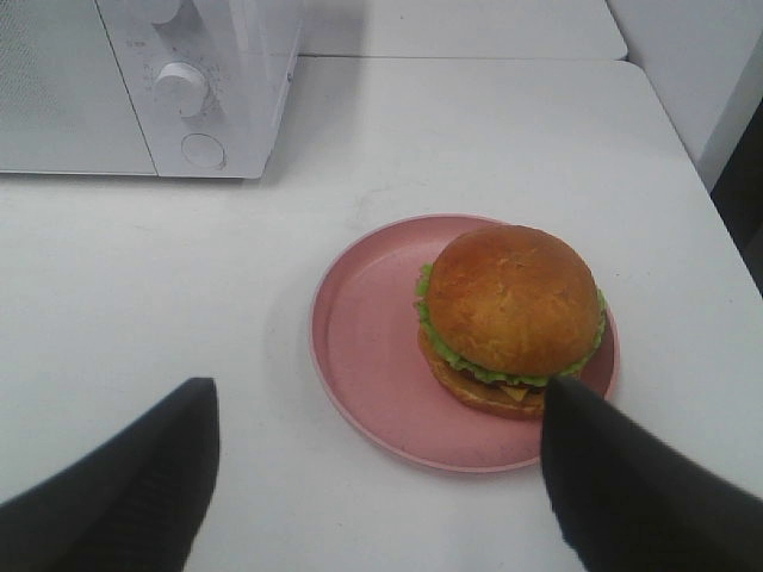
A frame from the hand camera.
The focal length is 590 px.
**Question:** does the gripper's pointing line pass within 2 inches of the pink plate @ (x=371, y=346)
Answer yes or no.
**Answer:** No

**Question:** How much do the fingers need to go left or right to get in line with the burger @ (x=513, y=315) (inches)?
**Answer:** Right: 3.0 inches

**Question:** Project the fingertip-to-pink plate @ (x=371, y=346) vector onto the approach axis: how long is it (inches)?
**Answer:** 10.7 inches

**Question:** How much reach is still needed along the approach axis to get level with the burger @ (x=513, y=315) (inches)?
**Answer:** 7.6 inches

